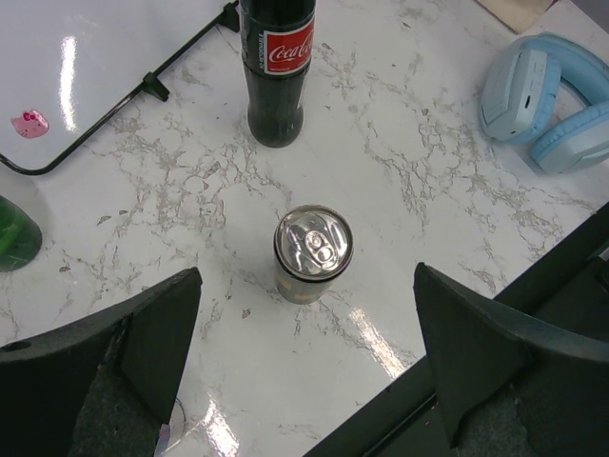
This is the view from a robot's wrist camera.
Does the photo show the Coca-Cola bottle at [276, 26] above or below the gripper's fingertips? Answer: In the photo, the Coca-Cola bottle at [276, 26] is above the gripper's fingertips.
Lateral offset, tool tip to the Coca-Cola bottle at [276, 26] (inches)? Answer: Looks like 1 inch to the left.
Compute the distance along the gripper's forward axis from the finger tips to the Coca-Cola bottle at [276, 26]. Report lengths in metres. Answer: Estimated 0.22 metres.
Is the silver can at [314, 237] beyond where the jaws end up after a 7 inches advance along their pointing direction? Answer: no
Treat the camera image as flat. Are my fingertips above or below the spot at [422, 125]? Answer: The fingertips appear below the spot at [422, 125] in the camera image.
